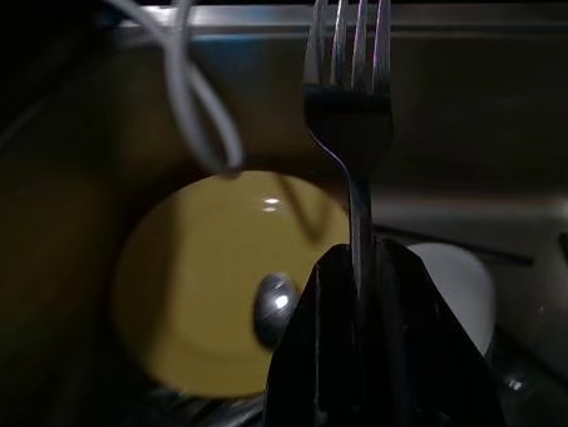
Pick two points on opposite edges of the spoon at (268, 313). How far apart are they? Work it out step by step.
True size ~ 5.8 cm
Opposite edges: (257, 339), (286, 275)
Size in pixels = sqrt((286 - 257)**2 + (339 - 275)**2) = 70 px
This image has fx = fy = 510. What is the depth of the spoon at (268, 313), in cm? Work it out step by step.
Depth = focal length * true size / size in pixels = 510 * 5.8 / 70 = 42.3 cm
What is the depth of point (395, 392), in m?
0.069
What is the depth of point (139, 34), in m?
0.427
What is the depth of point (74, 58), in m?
0.405
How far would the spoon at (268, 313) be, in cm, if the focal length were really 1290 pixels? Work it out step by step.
Depth = focal length * true size / size in pixels = 1290 * 5.8 / 70 = 106.9 cm
